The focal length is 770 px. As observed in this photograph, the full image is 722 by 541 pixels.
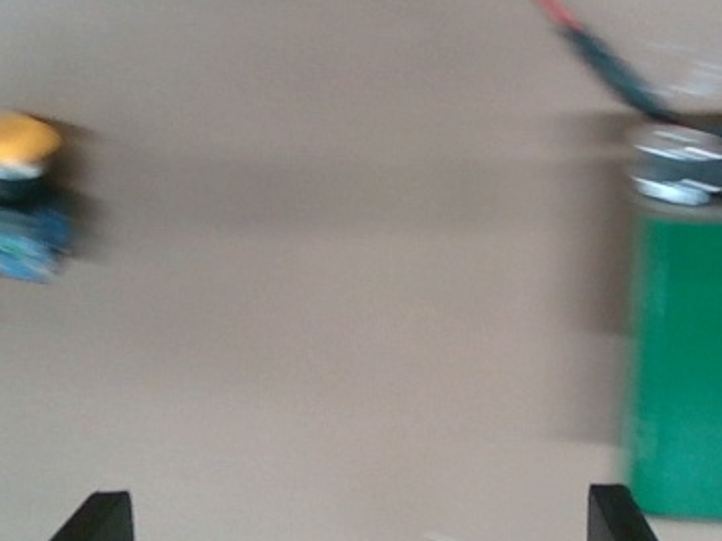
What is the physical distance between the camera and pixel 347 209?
0.379 m

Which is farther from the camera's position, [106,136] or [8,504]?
[8,504]

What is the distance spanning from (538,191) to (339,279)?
11.2cm

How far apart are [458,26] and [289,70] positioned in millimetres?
80

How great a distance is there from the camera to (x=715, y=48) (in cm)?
30.6

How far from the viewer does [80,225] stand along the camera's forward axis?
1.366ft

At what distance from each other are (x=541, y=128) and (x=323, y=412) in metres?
0.208

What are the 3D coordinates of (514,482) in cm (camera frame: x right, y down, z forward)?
(8.9, 12.1, 44.7)

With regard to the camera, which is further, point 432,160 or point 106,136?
point 106,136

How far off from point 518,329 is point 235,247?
0.496 ft

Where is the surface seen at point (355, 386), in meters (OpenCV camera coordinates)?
(-0.003, 0.064, 0.433)

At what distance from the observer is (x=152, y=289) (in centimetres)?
42.7

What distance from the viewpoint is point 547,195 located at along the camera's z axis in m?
0.354

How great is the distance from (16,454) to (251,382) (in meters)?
0.180

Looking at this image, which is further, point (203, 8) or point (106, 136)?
point (106, 136)

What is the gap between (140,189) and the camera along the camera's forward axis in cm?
39.7

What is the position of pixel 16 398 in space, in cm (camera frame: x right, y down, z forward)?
(-20.9, 7.7, 48.9)

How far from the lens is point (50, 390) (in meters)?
0.481

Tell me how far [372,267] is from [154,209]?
116mm

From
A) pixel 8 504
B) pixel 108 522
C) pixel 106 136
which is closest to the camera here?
pixel 108 522

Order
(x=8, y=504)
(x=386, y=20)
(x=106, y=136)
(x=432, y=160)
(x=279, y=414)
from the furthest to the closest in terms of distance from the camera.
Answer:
(x=8, y=504) → (x=279, y=414) → (x=106, y=136) → (x=432, y=160) → (x=386, y=20)

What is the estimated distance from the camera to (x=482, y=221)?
1.207 ft

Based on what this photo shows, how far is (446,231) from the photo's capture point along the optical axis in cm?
37.4
